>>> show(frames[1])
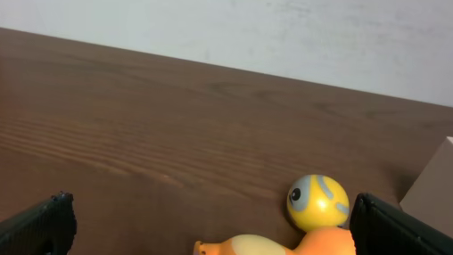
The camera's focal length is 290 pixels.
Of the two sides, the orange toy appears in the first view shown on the right.
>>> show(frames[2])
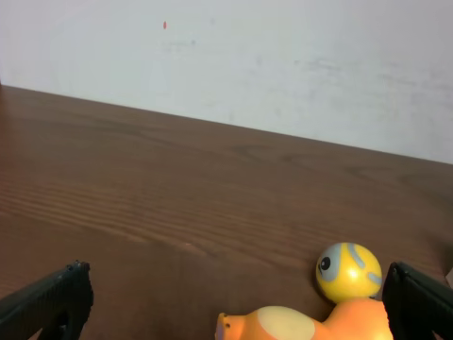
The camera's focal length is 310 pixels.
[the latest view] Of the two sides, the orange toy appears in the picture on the right.
